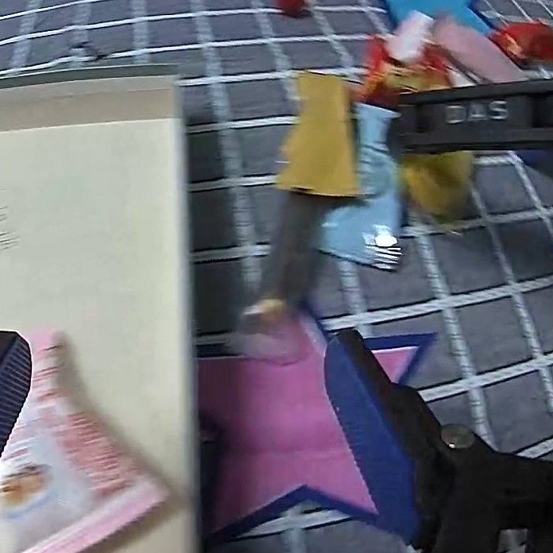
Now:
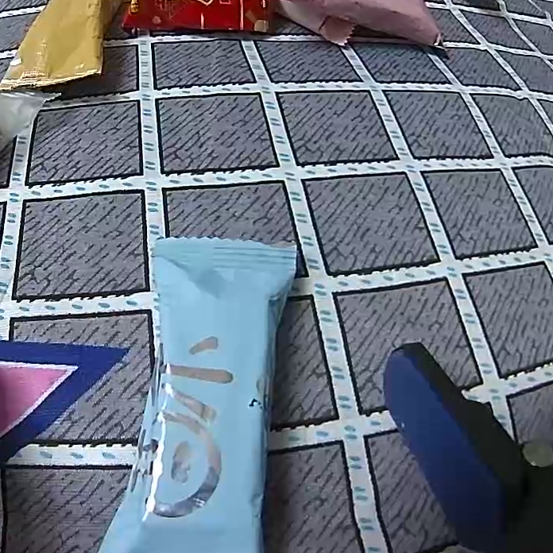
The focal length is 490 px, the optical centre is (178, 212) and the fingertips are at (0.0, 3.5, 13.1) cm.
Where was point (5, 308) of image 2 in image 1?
[363, 318]
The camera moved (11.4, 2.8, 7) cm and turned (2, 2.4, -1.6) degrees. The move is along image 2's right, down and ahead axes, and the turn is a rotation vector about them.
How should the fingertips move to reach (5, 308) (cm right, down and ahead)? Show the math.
Match in image 1: (363, 318)
Lens distortion: too large to triangulate
Depth by eye ≈ 12.1 cm
Right of the camera ≈ -4.5 cm
Down from the camera ≈ 2.5 cm
Offset = (right, down, depth) − fingertips = (-4.5, 2.5, 12.1) − (0.0, 3.5, 13.1) = (-4.5, -1.0, -1.0) cm
Is that point where the fingertips would close? maybe
